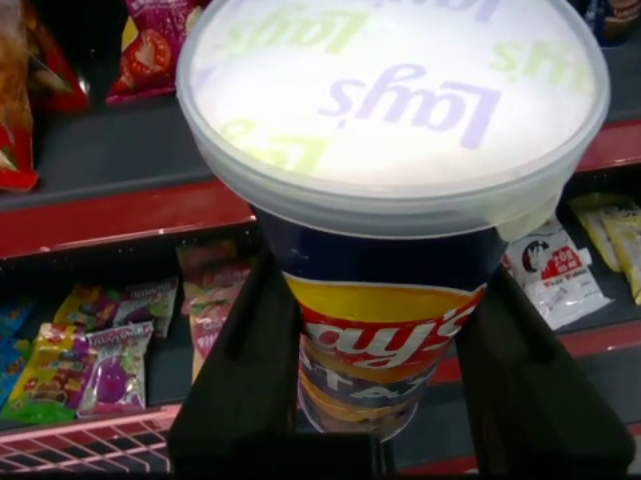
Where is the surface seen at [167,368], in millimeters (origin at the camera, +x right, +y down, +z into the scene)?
(-248, 211, 710)

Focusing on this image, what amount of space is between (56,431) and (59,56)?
1.761 feet

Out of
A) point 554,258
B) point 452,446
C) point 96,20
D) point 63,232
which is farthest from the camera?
point 452,446

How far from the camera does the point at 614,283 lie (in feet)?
2.404

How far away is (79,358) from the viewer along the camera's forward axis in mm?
729

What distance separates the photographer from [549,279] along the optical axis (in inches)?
28.02

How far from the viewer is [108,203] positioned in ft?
1.205

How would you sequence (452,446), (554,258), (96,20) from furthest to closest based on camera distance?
(452,446) > (554,258) > (96,20)

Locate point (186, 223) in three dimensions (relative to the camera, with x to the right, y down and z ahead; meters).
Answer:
(-0.114, -0.014, 0.376)

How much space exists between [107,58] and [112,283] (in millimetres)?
457

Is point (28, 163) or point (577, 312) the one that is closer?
point (28, 163)

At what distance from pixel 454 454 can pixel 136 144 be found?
3.000 feet

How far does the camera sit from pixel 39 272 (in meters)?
0.858

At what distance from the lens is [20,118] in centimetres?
42.1

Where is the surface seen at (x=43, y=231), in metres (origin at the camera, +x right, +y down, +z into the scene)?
(-0.238, -0.007, 0.380)

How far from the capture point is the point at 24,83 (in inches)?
17.40

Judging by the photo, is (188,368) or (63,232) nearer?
(63,232)

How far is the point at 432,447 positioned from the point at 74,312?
2.610 ft

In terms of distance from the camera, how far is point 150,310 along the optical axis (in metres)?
0.783

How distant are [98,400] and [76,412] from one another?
0.137 feet

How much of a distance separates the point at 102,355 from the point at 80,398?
0.229ft

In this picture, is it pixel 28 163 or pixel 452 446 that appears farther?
pixel 452 446

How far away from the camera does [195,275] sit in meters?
0.827
